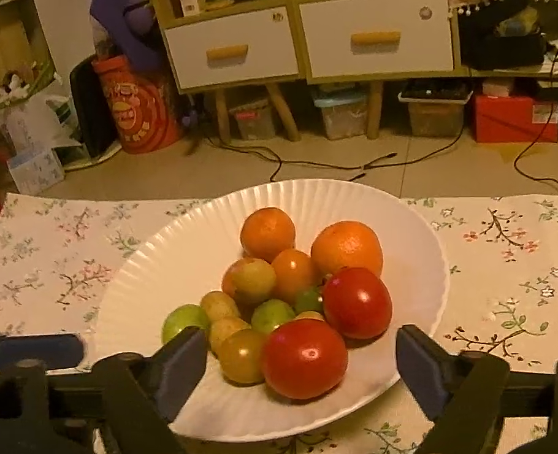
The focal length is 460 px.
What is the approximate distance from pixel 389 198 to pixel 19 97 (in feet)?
5.109

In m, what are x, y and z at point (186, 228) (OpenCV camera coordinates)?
(-0.068, 0.001, 0.333)

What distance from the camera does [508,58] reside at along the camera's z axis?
917 mm

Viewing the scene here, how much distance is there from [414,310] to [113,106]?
1.406m

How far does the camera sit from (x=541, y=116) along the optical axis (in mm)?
974

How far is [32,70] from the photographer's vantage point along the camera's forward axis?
4.847ft

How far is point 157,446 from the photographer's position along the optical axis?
63 mm

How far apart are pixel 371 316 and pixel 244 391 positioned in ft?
0.248

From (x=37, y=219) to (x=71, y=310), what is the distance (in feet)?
0.656

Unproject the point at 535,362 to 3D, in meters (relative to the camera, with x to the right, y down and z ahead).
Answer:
(0.136, 0.072, 0.209)

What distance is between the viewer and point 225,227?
1.097ft

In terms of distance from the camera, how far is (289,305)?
26.3 cm

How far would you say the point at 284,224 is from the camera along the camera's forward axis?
0.298 meters

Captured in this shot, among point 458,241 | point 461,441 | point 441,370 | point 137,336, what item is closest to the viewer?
point 461,441

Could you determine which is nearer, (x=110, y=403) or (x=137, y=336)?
(x=110, y=403)

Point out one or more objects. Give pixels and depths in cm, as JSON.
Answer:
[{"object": "red drum", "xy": [136, 109], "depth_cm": 139.1}]

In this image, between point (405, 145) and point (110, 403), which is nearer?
point (110, 403)

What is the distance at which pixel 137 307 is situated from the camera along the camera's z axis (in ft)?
0.927
